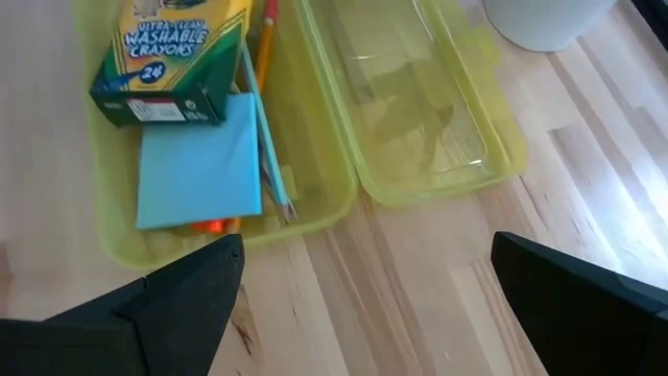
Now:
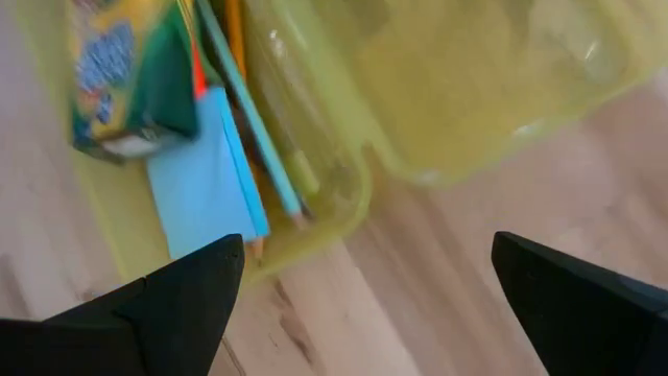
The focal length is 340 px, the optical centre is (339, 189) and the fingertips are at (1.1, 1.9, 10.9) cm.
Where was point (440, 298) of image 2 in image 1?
[375, 304]
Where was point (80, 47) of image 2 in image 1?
[137, 25]
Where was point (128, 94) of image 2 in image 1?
[187, 67]
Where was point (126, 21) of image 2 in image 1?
[201, 19]
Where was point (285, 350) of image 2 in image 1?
[229, 337]
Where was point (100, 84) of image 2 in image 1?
[152, 54]
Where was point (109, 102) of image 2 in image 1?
[159, 69]
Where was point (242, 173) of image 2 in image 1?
[255, 161]
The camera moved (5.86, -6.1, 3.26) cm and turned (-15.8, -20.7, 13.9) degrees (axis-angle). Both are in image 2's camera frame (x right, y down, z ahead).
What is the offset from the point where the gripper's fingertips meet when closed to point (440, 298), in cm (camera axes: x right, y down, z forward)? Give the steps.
Match in image 1: (375, 304)
Lens distortion: small
Corrected for the turn = (375, 304) rotated by (15.8, 20.7, -13.9) degrees = (522, 185)
Parallax in y = 185 − 298 = -113 px
Pixels from centre = 185 − 189 = -4 px
Depth = (focal length × move down − pixels from centre × move ahead) ÷ parallax = (340 × (-6.1) − (-4) × 3.26) ÷ (-113) = (-2074 − (-13.04)) ÷ (-113) = -2060.96 ÷ (-113) = 18.2 cm
Right of the camera = (x − centre x) × depth ÷ focal length = (440 − 339) × 18.2 ÷ 340 = 5.4 cm
Down from the camera = (y − centre y) × depth ÷ focal length = (298 − 189) × 18.2 ÷ 340 = 5.8 cm
From the fingertips = (right, down, depth) − fingertips = (5.4, 5.8, 18.2) − (1.1, 1.9, 10.9) = (4.3, 3.9, 7.3) cm
Between the fingers? no
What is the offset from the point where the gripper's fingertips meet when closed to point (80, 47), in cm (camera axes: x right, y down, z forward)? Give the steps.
Match in image 1: (137, 25)
Lens distortion: small
Corrected for the turn = (137, 25) rotated by (15.8, 20.7, -13.9) degrees = (218, -28)
Parallax in x = 218 − 80 = 138 px
Pixels from centre = 218 − 339 = -121 px
Depth = (focal length × move right − pixels from centre × move ahead) ÷ parallax = (340 × 5.86 − (-121) × 3.26) ÷ 138 = (1992.4 − (-394.46)) ÷ 138 = 2386.86 ÷ 138 = 17.3 cm
Right of the camera ≈ -13.4 cm
Down from the camera ≈ -7.3 cm
From the fingertips = (right, down, depth) − fingertips = (-13.4, -7.3, 17.3) − (1.1, 1.9, 10.9) = (-14.5, -9.2, 6.4) cm
Between the fingers? no
